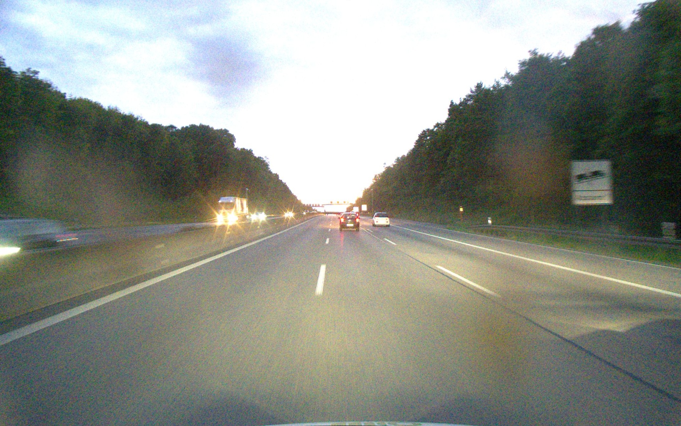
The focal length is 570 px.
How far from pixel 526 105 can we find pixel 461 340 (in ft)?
207

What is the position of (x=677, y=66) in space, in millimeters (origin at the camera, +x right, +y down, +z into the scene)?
(17548, -7191, 30314)

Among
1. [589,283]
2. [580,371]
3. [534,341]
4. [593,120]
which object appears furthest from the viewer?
[593,120]

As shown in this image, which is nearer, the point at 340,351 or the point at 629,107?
the point at 340,351

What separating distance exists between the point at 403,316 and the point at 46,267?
5825 mm

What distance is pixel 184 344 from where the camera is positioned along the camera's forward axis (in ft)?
21.6

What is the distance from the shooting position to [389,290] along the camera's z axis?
11.6m

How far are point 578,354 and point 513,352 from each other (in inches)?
28.7

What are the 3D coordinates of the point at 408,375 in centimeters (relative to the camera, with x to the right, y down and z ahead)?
(60, 151, 548)

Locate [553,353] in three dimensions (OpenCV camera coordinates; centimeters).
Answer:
(231, 152, 636)

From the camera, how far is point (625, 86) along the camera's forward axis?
37240 mm

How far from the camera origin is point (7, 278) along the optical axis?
8.19 meters

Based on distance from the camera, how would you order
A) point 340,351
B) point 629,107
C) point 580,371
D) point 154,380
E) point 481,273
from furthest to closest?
point 629,107 > point 481,273 > point 340,351 > point 580,371 > point 154,380

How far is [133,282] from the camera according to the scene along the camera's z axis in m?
12.3

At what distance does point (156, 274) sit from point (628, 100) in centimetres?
3504

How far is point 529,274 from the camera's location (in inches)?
583

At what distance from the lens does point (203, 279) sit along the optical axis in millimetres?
12841

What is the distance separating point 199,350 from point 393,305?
4053 mm

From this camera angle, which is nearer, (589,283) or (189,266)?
(589,283)

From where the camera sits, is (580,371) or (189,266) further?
(189,266)

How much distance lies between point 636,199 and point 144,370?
4142 cm

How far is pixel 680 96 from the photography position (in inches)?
1117

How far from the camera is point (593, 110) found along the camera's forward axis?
45.1m
